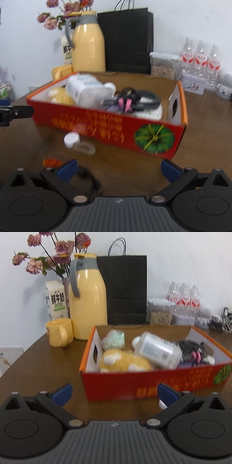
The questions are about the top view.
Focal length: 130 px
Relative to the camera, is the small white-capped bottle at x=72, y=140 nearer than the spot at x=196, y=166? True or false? false
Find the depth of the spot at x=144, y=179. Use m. Estimated at 0.168m.
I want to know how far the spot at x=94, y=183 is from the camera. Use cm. Maybe 16.3cm.
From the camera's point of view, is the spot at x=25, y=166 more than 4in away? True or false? true
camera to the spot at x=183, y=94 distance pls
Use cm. It's about 24.1cm away.
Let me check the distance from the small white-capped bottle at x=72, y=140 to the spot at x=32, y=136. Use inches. They're about 4.5in apart.
